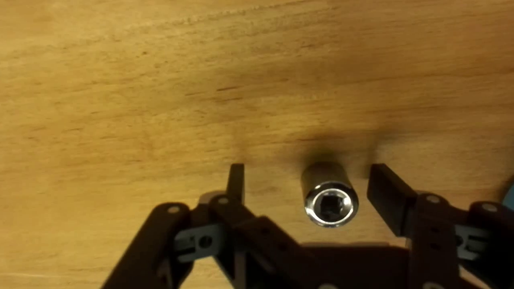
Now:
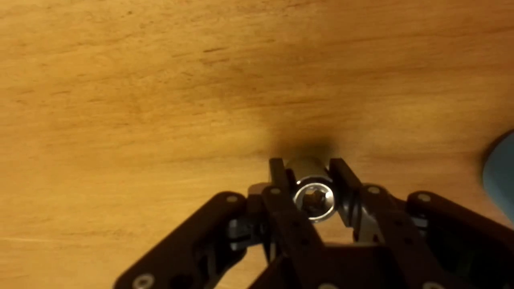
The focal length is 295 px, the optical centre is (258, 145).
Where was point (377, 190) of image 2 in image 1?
on the gripper
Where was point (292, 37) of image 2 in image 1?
[306, 76]
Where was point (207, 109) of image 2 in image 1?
[219, 146]
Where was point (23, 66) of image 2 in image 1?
[37, 104]
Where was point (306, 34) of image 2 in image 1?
[320, 74]
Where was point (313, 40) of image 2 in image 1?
[327, 79]
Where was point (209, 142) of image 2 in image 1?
[221, 178]
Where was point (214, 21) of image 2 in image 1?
[228, 61]
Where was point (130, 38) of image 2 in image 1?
[144, 77]
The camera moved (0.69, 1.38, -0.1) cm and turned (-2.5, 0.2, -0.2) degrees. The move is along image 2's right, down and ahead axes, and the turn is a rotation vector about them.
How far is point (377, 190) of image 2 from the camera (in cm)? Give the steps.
In image 1: it moves with the camera, so can't triangulate
Estimated depth ≈ 12.8 cm
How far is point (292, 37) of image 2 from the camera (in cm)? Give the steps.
In image 1: (306, 76)
Lens distortion: small
Without the rotation = (306, 76) rotated by (2.5, -0.2, 0.2) degrees = (306, 62)
Shift in y = 62 - 37 = 25 px
Pixels from centre = 62 - 145 = -83 px
Depth = (focal length × move down - pixels from centre × move ahead) / shift = (295 × 1.38 - (-83) × (-0.1)) / 25 = (407.1 - 8.3) / 25 = 398.8 / 25 = 16.0 cm
